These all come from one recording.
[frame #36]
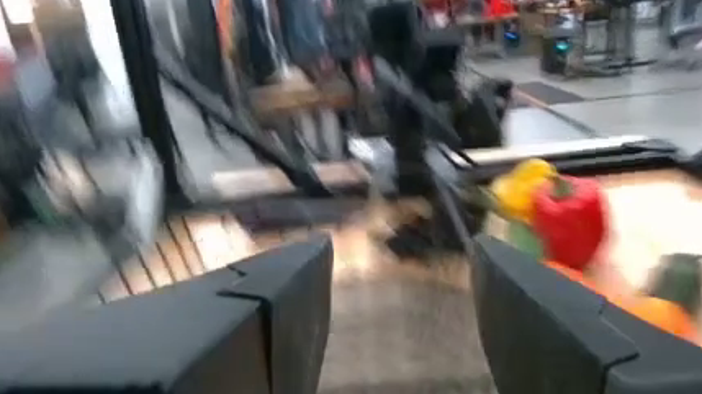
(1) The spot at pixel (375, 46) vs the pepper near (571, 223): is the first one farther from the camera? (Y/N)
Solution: Y
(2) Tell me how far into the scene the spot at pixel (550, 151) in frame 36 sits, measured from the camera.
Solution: 840mm
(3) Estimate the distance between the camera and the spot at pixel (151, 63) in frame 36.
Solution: 727mm
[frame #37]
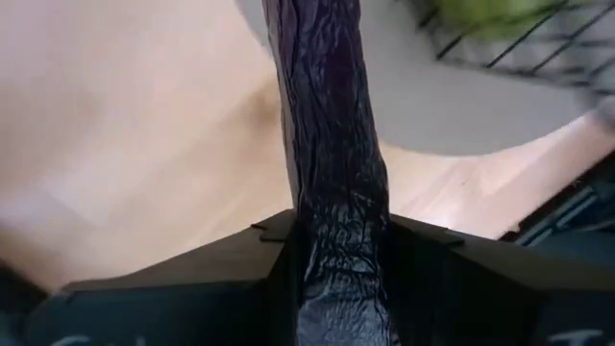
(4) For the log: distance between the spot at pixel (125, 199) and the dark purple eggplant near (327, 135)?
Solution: 168mm
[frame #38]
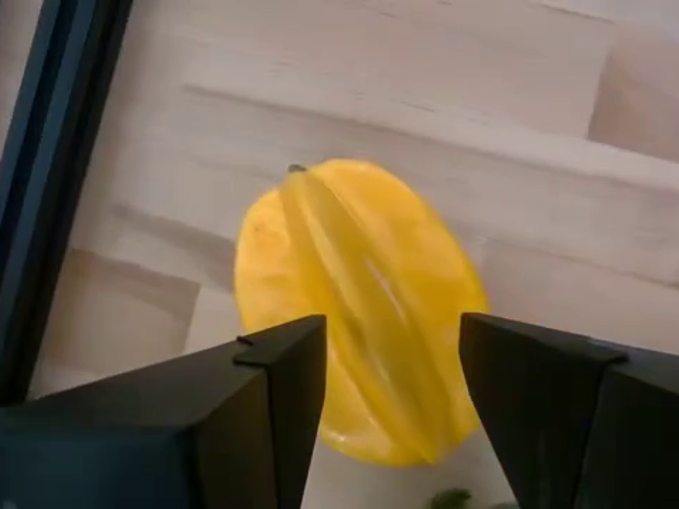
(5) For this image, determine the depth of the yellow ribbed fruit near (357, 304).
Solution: 129mm
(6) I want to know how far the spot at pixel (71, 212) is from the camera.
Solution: 161mm
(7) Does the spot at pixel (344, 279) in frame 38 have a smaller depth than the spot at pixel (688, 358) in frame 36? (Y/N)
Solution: N
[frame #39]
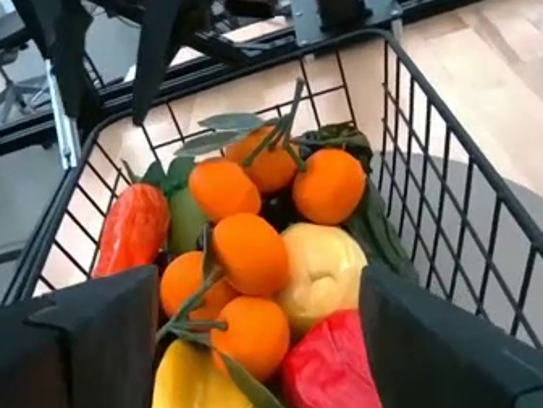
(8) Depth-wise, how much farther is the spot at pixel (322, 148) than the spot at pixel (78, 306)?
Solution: 271mm
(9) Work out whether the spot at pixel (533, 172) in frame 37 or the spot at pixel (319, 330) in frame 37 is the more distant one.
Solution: the spot at pixel (533, 172) in frame 37
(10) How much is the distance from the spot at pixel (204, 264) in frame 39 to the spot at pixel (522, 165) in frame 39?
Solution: 272mm
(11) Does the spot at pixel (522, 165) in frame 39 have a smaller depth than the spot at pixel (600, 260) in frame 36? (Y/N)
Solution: Y
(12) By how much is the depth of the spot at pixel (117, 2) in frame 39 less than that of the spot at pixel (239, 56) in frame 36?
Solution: 2108mm
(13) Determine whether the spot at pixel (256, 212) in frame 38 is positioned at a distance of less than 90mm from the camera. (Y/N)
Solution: N
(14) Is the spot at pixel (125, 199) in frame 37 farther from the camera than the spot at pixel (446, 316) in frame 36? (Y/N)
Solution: N
